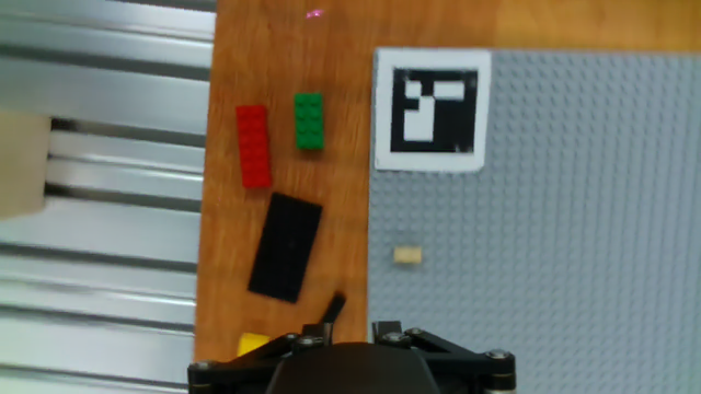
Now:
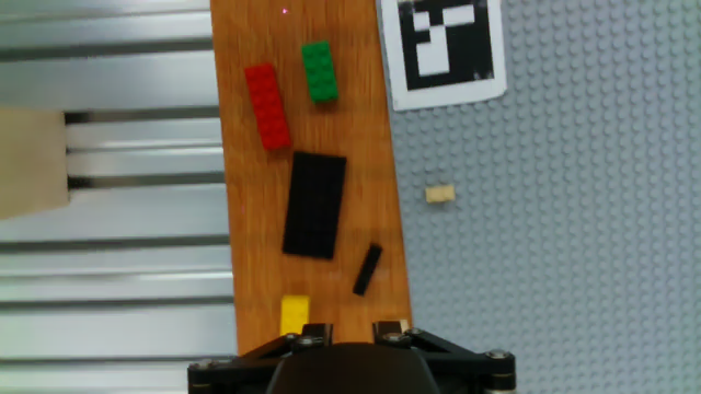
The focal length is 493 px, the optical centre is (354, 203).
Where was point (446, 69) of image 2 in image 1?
[429, 138]
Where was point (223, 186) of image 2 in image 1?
[198, 215]
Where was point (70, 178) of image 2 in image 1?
[48, 185]
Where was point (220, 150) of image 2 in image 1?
[201, 179]
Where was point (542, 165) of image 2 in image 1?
[508, 242]
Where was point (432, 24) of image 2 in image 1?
[422, 94]
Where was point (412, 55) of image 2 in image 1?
[399, 119]
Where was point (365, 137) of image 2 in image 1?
[344, 189]
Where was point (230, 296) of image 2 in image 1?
[189, 325]
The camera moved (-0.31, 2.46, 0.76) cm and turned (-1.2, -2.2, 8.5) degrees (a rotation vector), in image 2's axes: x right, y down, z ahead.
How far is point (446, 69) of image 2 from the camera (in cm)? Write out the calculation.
In image 1: (429, 138)
Lens distortion: small
Without the rotation = (429, 138) rotated by (1.2, 2.2, -8.5) degrees = (437, 115)
Parallax in y = 115 - 69 = 46 px
Pixels from centre = 115 - 203 = -88 px
Depth = (focal length × move down - pixels from centre × move ahead) / parallax = (493 × 2.46 - (-88) × 0.76) / 46 = (1212.78 - (-66.88)) / 46 = 1279.66 / 46 = 27.8 cm
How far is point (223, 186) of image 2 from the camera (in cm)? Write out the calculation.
In image 1: (198, 215)
Lens distortion: small
Without the rotation = (198, 215) rotated by (1.2, 2.2, -8.5) degrees = (221, 226)
Parallax in y = 226 - 186 = 40 px
Pixels from centre = 226 - 203 = 23 px
Depth = (focal length × move down - pixels from centre × move ahead) / parallax = (493 × 2.46 - 23 × 0.76) / 40 = (1212.78 - 17.48) / 40 = 1195.3 / 40 = 29.9 cm
